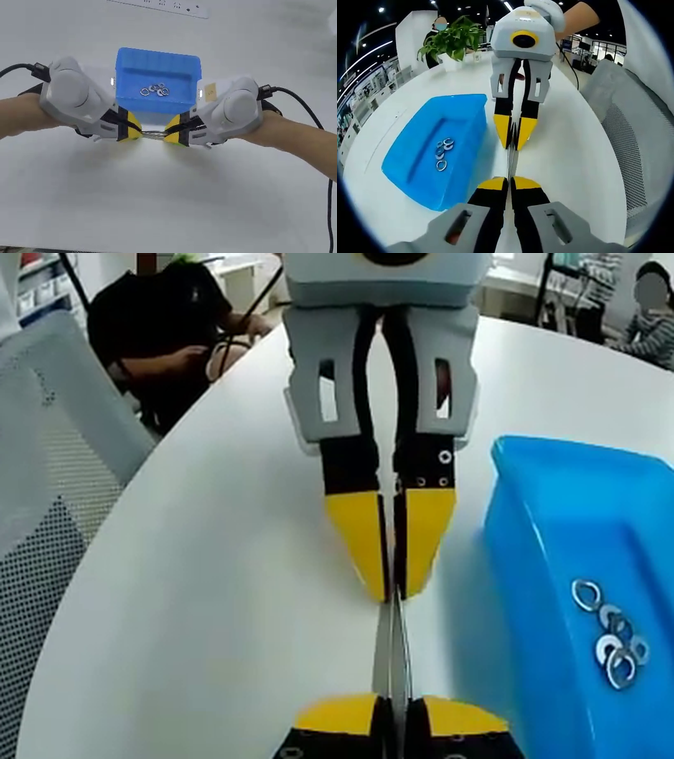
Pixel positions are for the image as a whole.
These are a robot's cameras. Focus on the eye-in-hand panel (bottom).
[request] The point at (318, 577) or the tweezers seen at (391, 632): which one is nearer the camera?
[reply] tweezers seen at (391, 632)
[request] The point at (480, 741) and the tweezers seen at (391, 632): distance (cm)? Leave out the unit.
[reply] 6.9
[request] At what distance from the camera does the point at (615, 627) appear (cm)? Leave out the unit.
[reply] 11.5
[request] Of the point at (480, 741) and the point at (209, 603), is the latter farther from the camera?
[reply] yes
